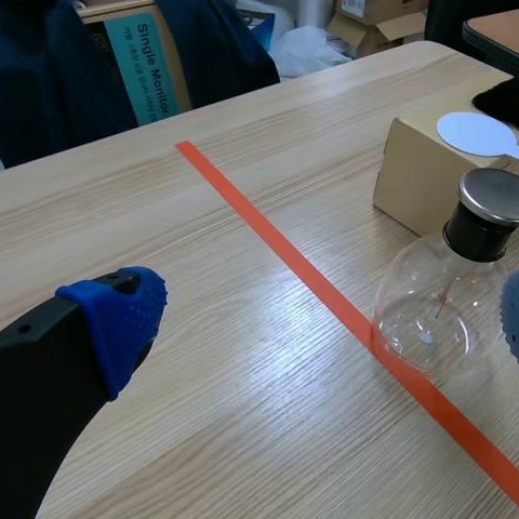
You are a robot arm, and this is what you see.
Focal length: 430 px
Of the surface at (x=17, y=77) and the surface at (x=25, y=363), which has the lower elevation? The surface at (x=17, y=77)
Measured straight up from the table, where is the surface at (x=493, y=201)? Roughly 6 inches
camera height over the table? Roughly 12 inches
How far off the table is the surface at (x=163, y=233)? Roughly 0 inches
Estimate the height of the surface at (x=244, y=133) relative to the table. Roughly 0 inches
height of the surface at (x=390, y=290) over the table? Roughly 2 inches
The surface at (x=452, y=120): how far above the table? Roughly 4 inches
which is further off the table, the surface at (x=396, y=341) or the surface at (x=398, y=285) The surface at (x=398, y=285)
